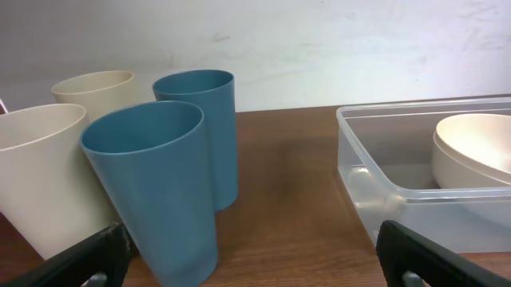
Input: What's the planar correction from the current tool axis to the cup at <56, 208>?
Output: 0.177 meters left and 0.079 meters down
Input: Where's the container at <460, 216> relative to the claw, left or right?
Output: Right
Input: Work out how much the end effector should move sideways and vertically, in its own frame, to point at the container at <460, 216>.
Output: 0.184 meters right and 0.088 meters down
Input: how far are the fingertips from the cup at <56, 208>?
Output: 0.222 meters
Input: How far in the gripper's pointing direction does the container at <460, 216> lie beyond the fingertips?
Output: 0.108 meters
